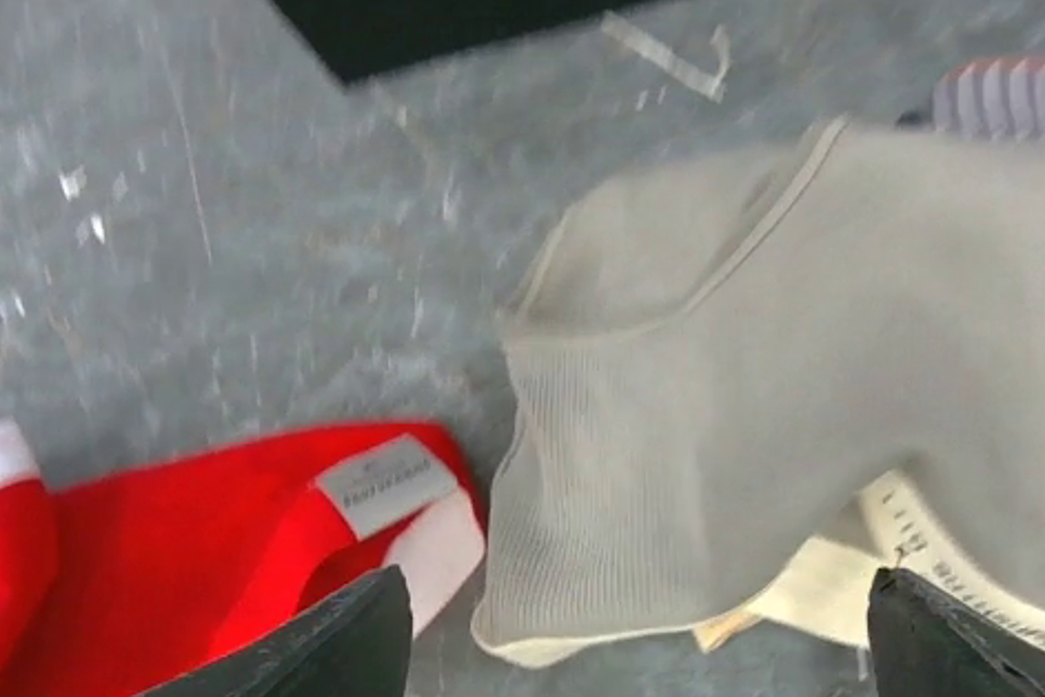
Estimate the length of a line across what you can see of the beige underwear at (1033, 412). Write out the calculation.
True span ≈ 10.4 cm
Endpoints: (1032, 144), (1034, 601)
Span in the image = √((1034 − 1032)² + (601 − 144)²) = 457 px
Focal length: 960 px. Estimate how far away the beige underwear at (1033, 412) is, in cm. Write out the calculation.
Depth = focal length × true span / span in the image = 960 × 10.4 / 457 = 21.8 cm
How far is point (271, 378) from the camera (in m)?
0.335
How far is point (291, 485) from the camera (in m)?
0.300
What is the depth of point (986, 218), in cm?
22.1
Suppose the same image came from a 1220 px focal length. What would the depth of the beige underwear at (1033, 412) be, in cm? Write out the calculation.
Depth = focal length × true span / span in the image = 1220 × 10.4 / 457 = 27.8 cm
